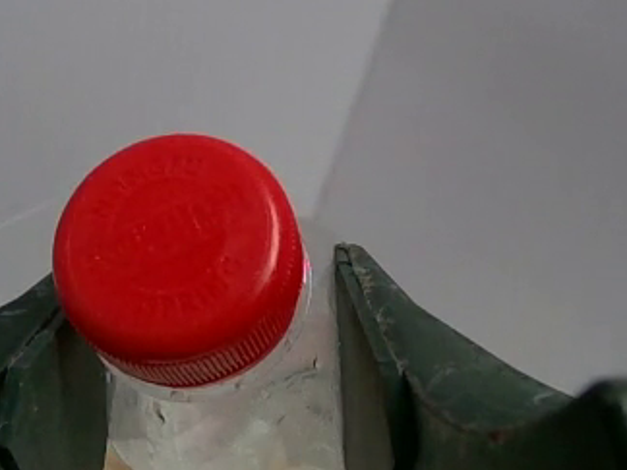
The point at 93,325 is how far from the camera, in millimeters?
96 mm

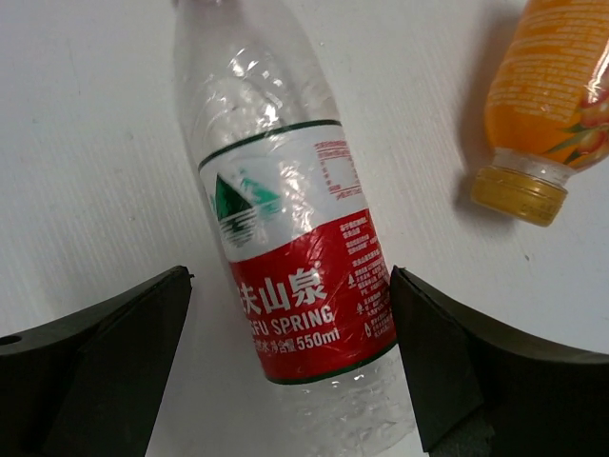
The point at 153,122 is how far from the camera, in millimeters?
184 mm

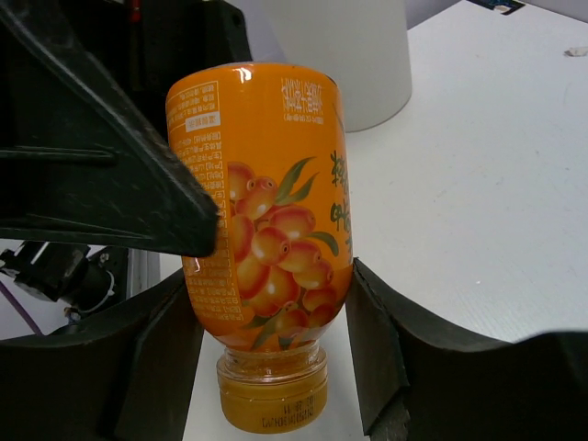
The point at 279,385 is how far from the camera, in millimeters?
114 mm

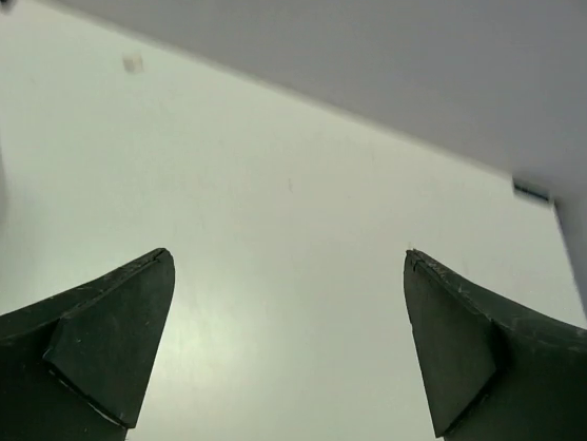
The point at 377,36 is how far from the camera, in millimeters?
547 mm

